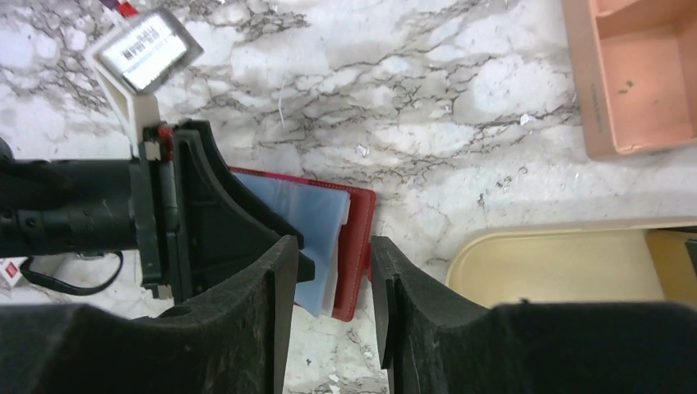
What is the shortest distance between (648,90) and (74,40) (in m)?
0.512

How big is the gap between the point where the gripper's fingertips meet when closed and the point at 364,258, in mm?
128

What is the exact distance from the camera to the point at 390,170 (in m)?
0.282

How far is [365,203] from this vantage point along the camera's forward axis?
26.8 centimetres

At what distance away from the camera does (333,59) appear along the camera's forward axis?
293 mm

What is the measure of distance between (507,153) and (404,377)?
224 millimetres

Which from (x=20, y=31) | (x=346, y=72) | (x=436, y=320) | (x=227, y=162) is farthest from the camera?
(x=20, y=31)

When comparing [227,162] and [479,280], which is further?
[227,162]

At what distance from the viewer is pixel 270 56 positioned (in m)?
0.308

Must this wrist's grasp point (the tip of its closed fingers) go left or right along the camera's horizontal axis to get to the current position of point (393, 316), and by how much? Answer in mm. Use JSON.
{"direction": "right", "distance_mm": 17}

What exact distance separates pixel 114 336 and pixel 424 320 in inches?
1.83

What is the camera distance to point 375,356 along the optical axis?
0.947 ft

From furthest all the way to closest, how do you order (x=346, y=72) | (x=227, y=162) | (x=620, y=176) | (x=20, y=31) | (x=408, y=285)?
(x=20, y=31) > (x=227, y=162) > (x=346, y=72) > (x=620, y=176) > (x=408, y=285)

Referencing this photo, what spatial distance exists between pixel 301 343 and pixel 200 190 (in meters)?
0.175

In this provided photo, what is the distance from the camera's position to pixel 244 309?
0.249ft

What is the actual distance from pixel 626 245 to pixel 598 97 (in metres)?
0.103

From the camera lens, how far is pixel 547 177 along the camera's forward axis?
25.3 centimetres

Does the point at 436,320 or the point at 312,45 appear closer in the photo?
the point at 436,320

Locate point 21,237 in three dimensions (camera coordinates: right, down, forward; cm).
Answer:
(-17.5, 2.0, 18.7)

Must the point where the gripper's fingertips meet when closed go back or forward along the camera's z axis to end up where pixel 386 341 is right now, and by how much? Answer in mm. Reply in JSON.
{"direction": "back", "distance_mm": 50}

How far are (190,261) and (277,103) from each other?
16.4 cm

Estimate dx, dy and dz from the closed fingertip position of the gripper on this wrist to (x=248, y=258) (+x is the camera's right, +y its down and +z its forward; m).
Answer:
(-0.055, 0.018, 0.065)

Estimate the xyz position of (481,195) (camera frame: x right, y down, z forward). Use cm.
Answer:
(9.7, -0.3, 26.5)

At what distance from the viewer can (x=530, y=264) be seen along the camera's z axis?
0.841 ft

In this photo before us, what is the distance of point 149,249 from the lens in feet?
0.619

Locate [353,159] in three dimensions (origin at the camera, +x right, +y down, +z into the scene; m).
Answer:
(0.001, -0.032, 0.290)

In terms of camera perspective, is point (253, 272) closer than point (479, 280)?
Yes
